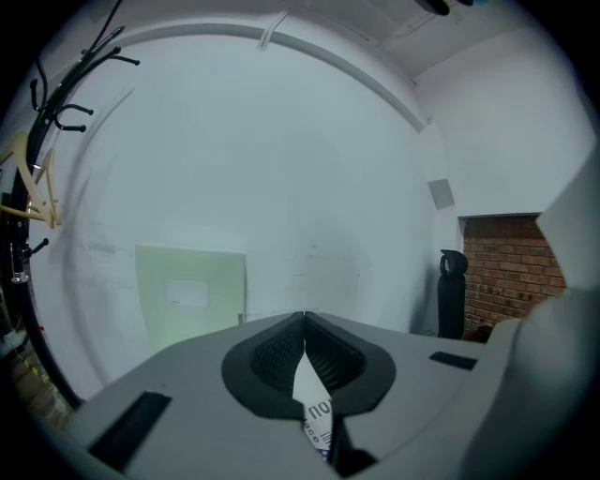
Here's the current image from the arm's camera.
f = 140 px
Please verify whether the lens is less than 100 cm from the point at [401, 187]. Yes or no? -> yes
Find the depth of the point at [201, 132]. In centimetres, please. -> 29.5 cm or so.
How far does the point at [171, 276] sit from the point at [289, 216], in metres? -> ~0.322 m
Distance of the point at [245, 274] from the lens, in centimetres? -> Approximately 35.5 cm.
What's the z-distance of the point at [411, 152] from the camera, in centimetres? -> 71.8 cm or so.
